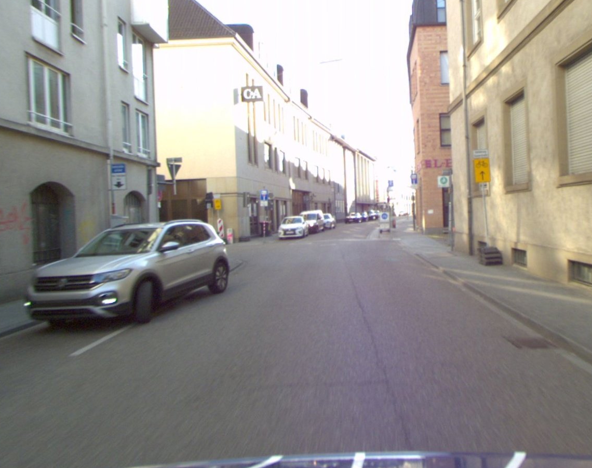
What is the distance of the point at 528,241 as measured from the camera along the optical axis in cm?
958

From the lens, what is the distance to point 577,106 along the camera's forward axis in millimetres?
7442

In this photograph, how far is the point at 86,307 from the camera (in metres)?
7.11

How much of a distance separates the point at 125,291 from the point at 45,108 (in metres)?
6.52

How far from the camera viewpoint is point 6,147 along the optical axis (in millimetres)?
10236

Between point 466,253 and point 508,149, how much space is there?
500 cm

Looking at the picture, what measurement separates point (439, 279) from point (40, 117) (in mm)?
9809

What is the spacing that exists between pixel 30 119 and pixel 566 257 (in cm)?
1127

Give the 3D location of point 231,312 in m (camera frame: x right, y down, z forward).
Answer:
(-1.06, 1.39, 8.76)

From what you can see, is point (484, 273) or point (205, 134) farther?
point (205, 134)

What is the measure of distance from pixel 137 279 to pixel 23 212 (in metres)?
4.60

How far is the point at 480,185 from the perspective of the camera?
11.5m

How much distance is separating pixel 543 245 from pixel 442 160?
19567mm

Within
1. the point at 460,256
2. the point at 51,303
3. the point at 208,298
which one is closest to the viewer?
the point at 51,303

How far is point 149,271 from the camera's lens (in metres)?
7.94

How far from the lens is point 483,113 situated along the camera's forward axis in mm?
12290

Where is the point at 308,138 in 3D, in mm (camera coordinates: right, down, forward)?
(1748, -10257, 50525)

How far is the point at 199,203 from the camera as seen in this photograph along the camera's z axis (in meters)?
30.0

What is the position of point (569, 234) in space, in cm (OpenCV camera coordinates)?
(484, 2, 769)

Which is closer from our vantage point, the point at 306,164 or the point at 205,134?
the point at 205,134

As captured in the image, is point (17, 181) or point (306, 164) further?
point (306, 164)

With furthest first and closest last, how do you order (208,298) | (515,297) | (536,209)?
(208,298) → (536,209) → (515,297)

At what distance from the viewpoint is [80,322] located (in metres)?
7.17
